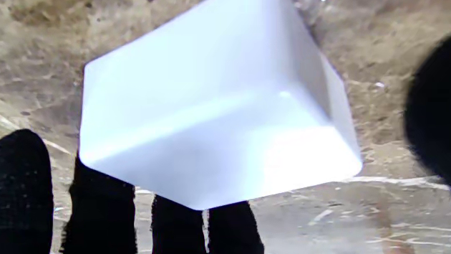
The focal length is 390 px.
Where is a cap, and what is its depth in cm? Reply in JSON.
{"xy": [215, 95], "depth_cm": 7.8}
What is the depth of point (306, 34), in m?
0.090
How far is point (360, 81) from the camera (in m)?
0.120
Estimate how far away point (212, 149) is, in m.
0.085
